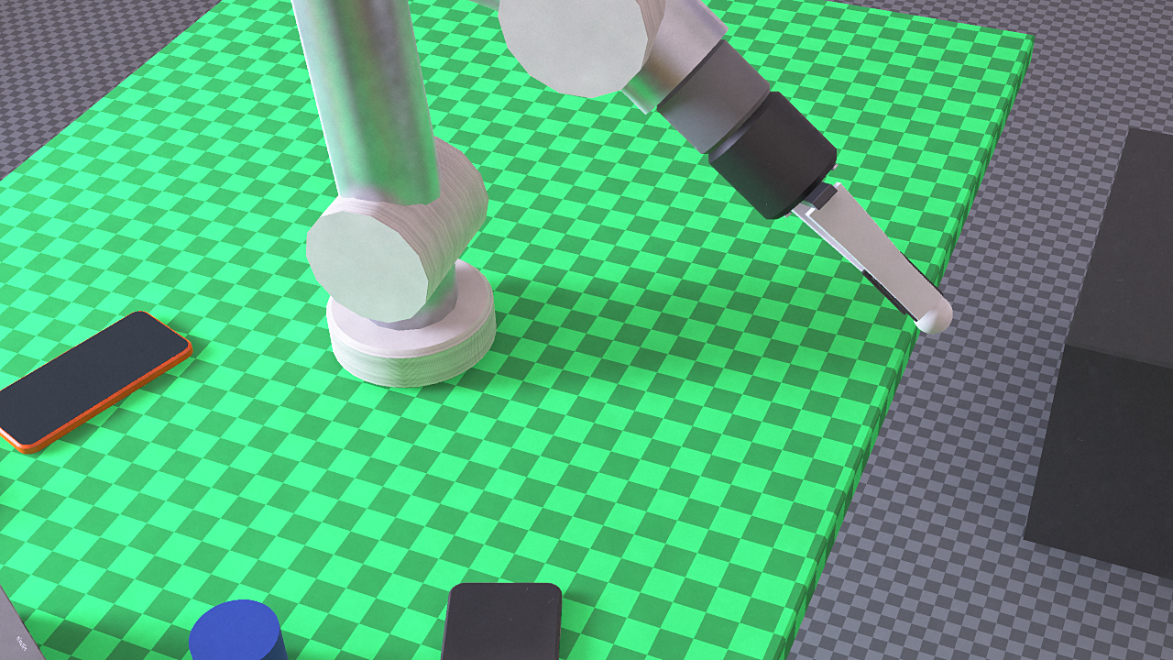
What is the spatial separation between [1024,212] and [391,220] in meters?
1.886

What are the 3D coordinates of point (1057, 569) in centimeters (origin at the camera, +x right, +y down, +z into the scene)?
(62.4, 31.8, 205.9)

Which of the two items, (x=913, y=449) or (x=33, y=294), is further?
(x=913, y=449)

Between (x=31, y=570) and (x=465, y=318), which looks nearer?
(x=31, y=570)

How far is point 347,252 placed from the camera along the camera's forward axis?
1029mm

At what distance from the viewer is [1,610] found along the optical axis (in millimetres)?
851

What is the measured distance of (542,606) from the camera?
923mm

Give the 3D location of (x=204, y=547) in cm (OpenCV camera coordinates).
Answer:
(-24.1, 13.7, 98.0)

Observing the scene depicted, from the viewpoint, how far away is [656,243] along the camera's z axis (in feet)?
3.956

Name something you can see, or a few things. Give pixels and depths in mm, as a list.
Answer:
- phone (88, 380): 1093 mm

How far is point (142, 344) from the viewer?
112.2cm

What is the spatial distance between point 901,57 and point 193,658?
2.812 ft

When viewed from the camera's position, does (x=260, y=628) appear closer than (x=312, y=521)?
Yes

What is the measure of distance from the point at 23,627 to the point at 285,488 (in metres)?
0.215

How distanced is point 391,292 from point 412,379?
0.073 m

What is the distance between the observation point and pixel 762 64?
140.5 centimetres

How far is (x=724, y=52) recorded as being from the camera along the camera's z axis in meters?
0.901

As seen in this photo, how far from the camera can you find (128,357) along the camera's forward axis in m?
1.111
